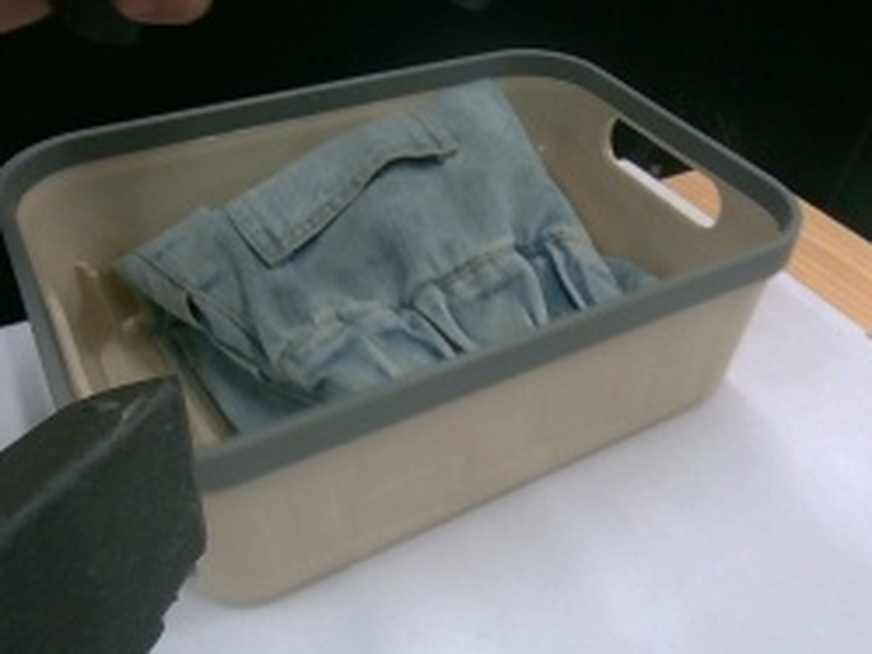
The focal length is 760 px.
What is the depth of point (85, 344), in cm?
30.7
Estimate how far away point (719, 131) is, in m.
1.427
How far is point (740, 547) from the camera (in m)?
0.292
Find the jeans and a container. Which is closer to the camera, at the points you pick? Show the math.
Jeans: at (400, 253), depth ≈ 29.5 cm
Container: at (323, 484), depth ≈ 22.9 cm
Comparison: 22.9 < 29.5
Closer to the camera: container
